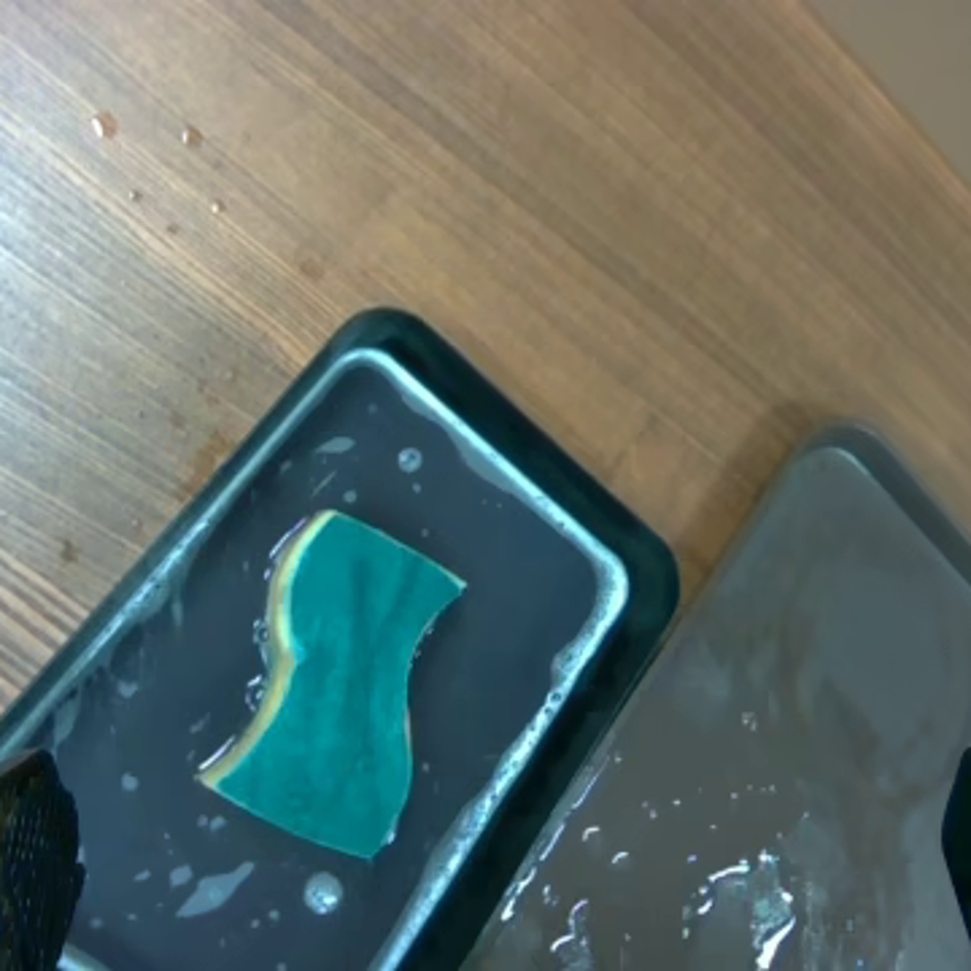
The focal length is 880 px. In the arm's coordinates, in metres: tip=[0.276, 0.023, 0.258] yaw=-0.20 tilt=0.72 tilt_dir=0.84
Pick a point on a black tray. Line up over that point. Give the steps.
Black tray: pixel (532, 462)
Spot straight below the gripper: (225, 667)
Gap right in the image: about 0.128 m
Gap up in the image: about 0.090 m
Image right, in the arm's axes = (cos(yaw), sin(yaw)) = (cos(-0.20), sin(-0.20)) = (0.980, -0.199)
Image up, in the arm's axes = (-sin(yaw), cos(yaw)) = (0.199, 0.980)
Move = gap right * image right + gap up * image up = 0.128 * (0.980, -0.199) + 0.090 * (0.199, 0.980) = (0.143, 0.063) m
Target = tip + move = (0.276, 0.023) + (0.143, 0.063) = (0.419, 0.086) m
Distance to move = sqrt(0.143^2 + 0.063^2) = 0.156 m
Lined up already (within 0.02 m)? 0.156 >= 0.02, so no
